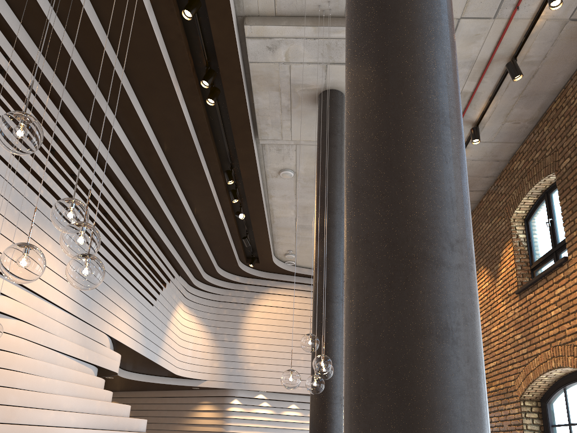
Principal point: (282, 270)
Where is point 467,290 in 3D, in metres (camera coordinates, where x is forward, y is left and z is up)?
(1.31, -0.49, -0.05)

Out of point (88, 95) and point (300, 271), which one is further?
point (300, 271)

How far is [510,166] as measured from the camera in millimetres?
8519

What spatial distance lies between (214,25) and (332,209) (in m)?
2.57

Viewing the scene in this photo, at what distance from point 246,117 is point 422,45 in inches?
244

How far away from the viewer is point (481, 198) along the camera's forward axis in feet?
32.2

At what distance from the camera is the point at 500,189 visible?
8.96m

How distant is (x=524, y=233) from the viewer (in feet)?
27.4

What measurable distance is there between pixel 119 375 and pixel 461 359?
11304 millimetres

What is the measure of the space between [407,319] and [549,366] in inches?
266

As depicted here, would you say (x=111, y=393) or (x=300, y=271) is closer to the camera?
(x=111, y=393)

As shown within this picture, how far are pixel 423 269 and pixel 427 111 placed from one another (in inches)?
19.2

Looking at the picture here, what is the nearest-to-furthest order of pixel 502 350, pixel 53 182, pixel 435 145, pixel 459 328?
pixel 459 328, pixel 435 145, pixel 53 182, pixel 502 350

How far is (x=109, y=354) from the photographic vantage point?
26.1 feet

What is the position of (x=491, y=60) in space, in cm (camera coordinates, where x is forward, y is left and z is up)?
(635, -267, 268)

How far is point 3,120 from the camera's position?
73.9 inches

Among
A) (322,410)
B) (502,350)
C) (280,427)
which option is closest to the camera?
(322,410)

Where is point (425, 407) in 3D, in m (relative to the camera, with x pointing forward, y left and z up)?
(1.17, -0.33, -0.32)

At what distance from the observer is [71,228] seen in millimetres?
2108

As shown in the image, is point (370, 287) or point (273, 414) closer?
point (370, 287)

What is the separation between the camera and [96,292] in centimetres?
735

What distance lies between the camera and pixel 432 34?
155 centimetres

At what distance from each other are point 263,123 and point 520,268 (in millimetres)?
4788
